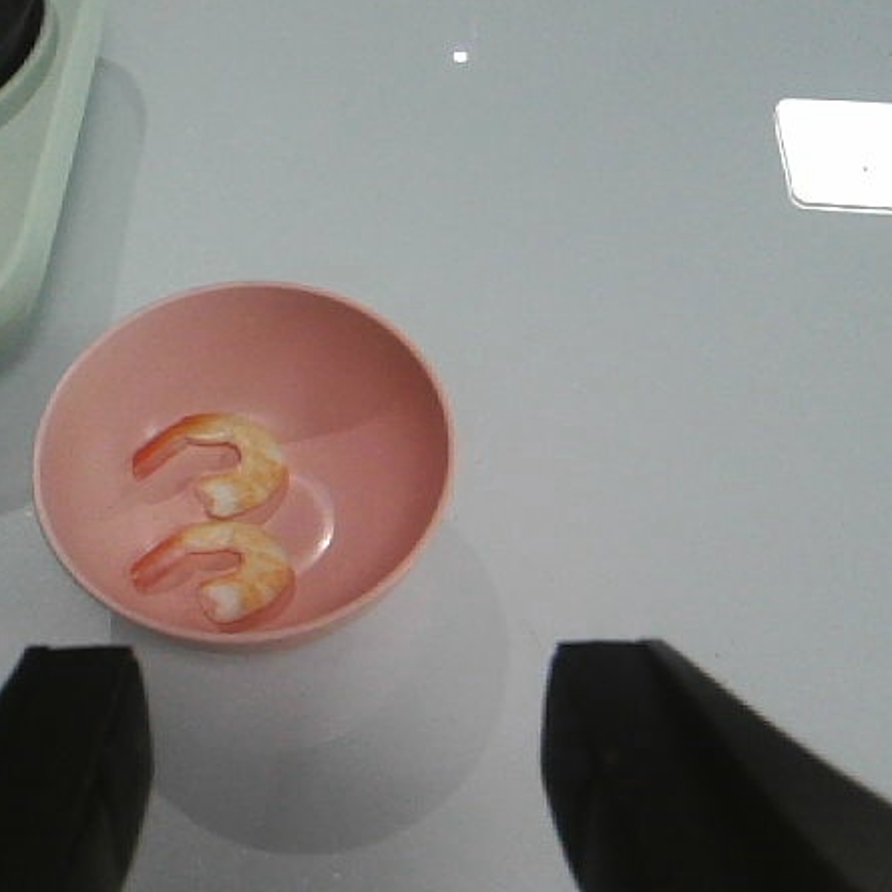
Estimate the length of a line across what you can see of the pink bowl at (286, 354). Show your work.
Physical span ≈ 13.2 cm
Edge pixels: (35, 465), (453, 465)
Span in pixels = 453 - 35 = 418 px
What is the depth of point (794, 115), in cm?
47.6
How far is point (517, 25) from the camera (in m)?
0.518
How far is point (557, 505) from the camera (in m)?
0.369
